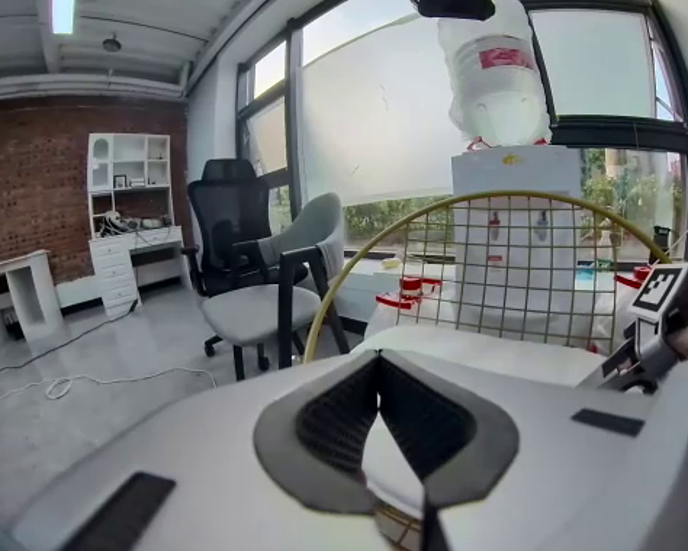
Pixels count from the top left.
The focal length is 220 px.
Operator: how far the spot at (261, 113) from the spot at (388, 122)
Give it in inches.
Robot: around 61.4in
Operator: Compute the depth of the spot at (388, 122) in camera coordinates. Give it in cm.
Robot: around 114.3cm
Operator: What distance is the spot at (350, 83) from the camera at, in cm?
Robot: around 119.8cm
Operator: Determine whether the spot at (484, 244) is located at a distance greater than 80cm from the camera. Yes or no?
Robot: no
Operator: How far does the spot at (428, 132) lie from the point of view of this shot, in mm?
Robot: around 1020mm
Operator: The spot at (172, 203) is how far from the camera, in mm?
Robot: around 2456mm
